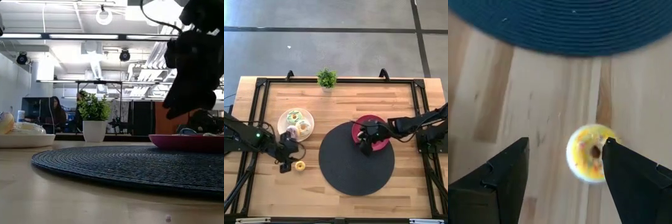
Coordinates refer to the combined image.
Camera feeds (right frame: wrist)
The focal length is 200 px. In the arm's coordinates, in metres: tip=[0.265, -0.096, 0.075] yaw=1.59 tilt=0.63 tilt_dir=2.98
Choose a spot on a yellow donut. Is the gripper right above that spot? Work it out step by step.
Yellow donut: pixel (590, 153)
Spot straight below the gripper: (550, 158)
Error right in the picture: about 0.033 m
Error up in the picture: about 0.003 m
Picture right, in the arm's axes = (cos(yaw), sin(yaw)) = (cos(1.59), sin(1.59)) = (-0.019, 1.000)
Picture up, in the arm's axes = (-sin(yaw), cos(yaw)) = (-1.000, -0.019)
Move = error right * picture right + error up * picture up = 0.033 * (-0.019, 1.000) + 0.003 * (-1.000, -0.019) = (-0.004, 0.033) m
Target = tip + move = (0.265, -0.096) + (-0.004, 0.033) = (0.261, -0.063) m
Length of the move = sqrt((-0.004)^2 + 0.033^2) = 0.033 m
Lined up (within 0.02 m)? 0.033 >= 0.02, so no
